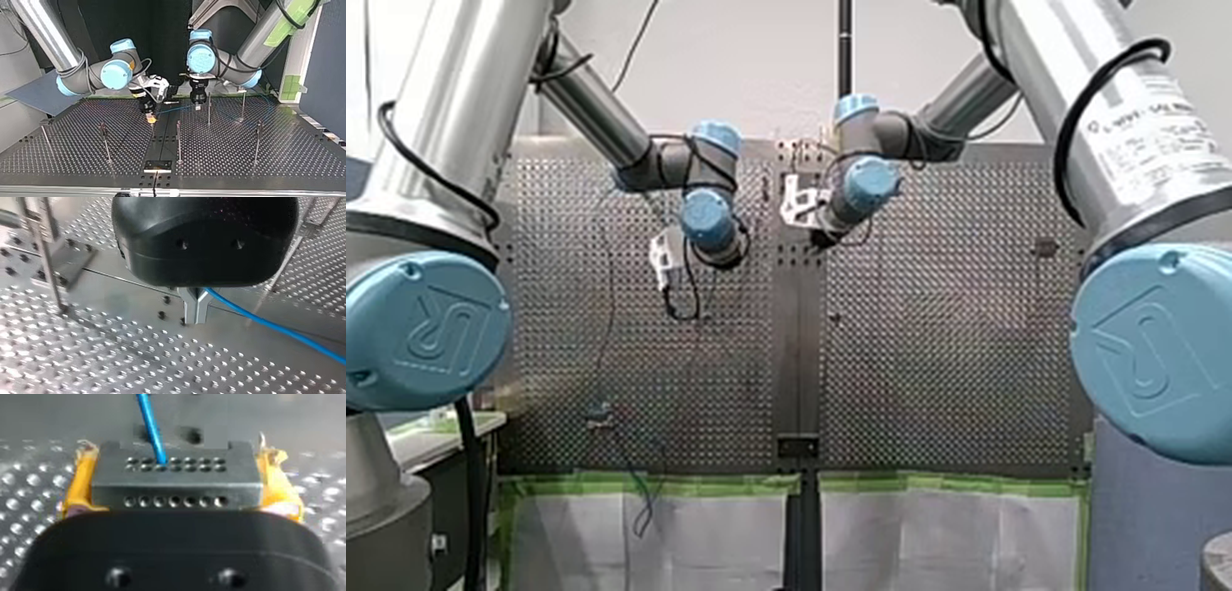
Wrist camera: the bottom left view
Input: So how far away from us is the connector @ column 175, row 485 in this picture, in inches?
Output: 4.4
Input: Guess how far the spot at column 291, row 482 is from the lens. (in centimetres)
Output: 27.3
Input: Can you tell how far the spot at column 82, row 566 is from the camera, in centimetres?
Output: 7.4
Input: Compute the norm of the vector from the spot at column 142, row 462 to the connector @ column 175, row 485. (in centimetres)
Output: 1.5
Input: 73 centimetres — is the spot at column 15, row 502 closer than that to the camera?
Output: yep
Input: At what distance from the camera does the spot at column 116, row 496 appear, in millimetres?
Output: 113
